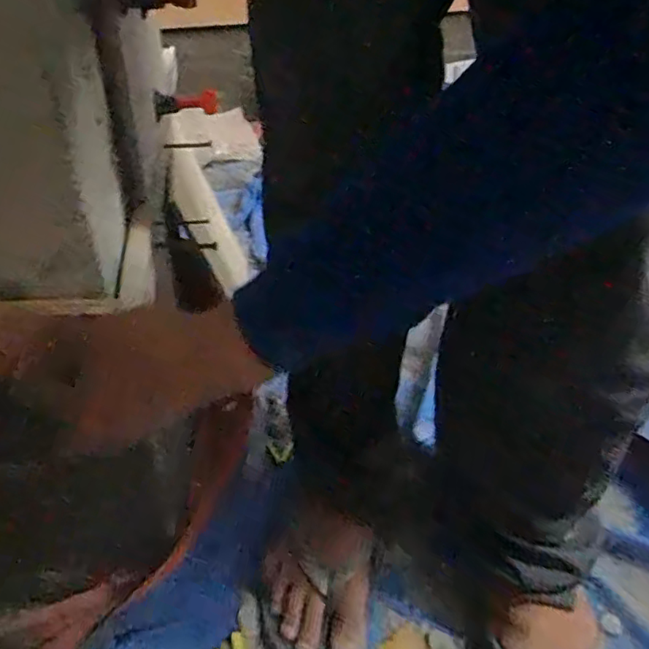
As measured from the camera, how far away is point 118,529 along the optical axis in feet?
1.81

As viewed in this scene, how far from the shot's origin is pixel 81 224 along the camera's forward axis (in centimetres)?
35.3

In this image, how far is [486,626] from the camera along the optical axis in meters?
0.55

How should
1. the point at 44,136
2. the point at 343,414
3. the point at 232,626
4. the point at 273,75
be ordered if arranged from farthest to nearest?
1. the point at 343,414
2. the point at 232,626
3. the point at 273,75
4. the point at 44,136

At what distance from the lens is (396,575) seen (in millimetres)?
589

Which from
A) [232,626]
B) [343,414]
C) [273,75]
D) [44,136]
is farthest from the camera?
[343,414]

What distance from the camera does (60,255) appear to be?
34.8 cm

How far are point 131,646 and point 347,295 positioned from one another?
1.337ft

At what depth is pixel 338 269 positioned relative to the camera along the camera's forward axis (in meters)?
0.68

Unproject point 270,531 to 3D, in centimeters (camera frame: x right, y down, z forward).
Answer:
(-5.8, 21.1, 60.8)

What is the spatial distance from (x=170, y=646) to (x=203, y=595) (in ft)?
0.16

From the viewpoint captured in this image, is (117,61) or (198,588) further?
(198,588)

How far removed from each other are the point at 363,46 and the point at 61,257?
0.877 ft

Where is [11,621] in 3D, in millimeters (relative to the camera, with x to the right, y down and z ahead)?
(-287, 268, 524)

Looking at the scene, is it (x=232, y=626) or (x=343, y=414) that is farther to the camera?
(x=343, y=414)

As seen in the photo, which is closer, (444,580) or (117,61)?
(117,61)

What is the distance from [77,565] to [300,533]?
8.49 inches

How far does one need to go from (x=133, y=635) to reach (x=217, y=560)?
0.10 m

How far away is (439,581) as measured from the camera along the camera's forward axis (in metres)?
0.58

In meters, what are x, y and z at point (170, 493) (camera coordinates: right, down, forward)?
(-0.152, 0.162, 0.563)

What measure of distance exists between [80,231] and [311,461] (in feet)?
1.23

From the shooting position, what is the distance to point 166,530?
547 millimetres

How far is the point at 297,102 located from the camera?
449 millimetres
